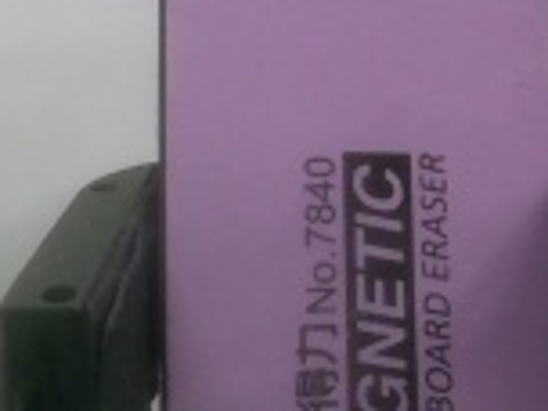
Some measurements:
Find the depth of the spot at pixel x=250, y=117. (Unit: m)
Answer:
0.090 m
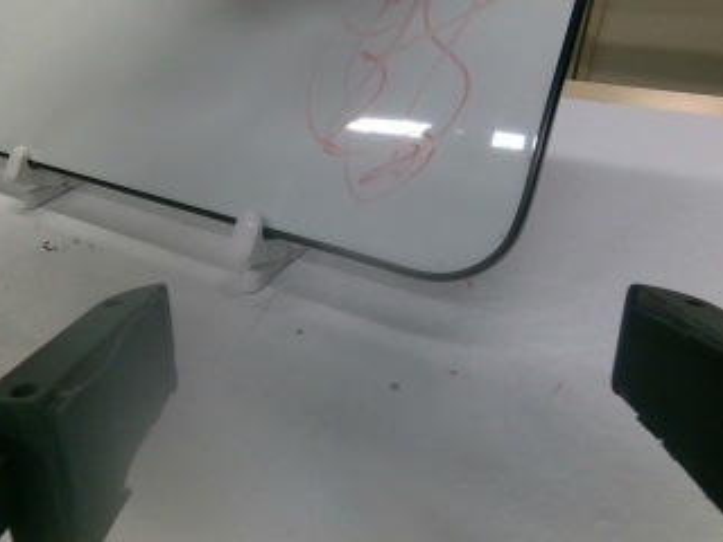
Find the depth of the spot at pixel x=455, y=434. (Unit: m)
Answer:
0.161 m
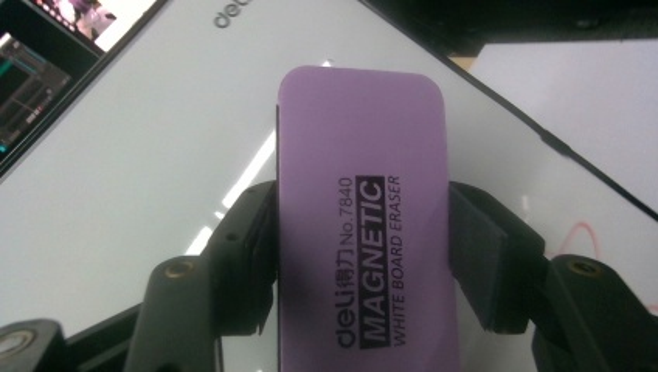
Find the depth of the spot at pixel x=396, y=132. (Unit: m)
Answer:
0.089 m
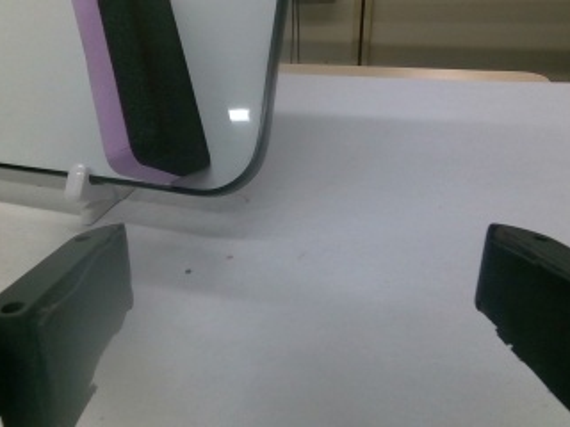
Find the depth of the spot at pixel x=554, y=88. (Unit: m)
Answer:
0.348 m
